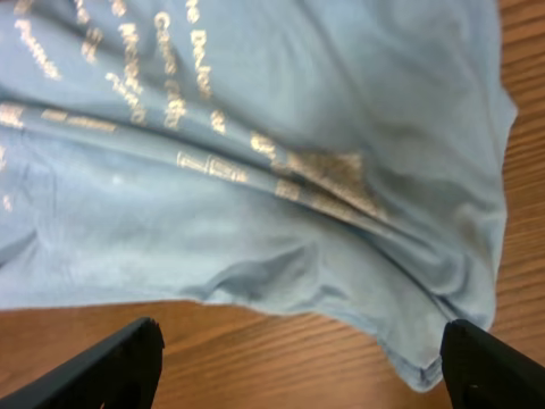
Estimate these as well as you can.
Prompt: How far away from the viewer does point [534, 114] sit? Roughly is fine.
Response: 7 inches

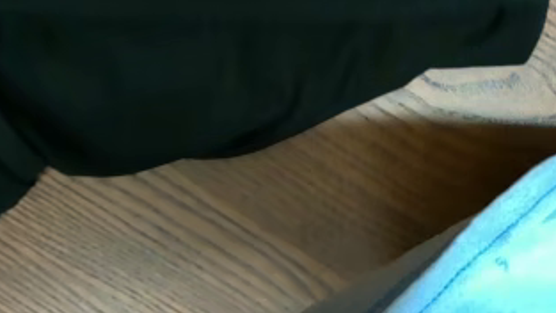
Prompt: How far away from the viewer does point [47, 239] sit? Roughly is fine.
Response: 11 inches

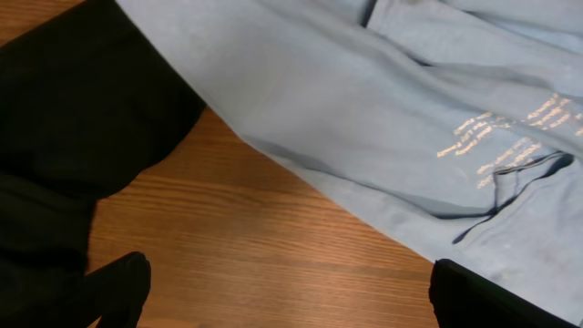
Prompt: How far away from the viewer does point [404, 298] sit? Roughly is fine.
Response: 12 inches

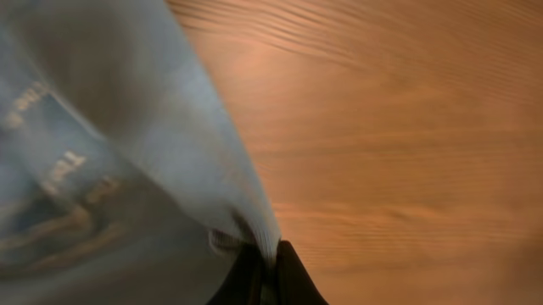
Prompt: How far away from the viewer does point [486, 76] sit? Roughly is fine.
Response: 10 inches

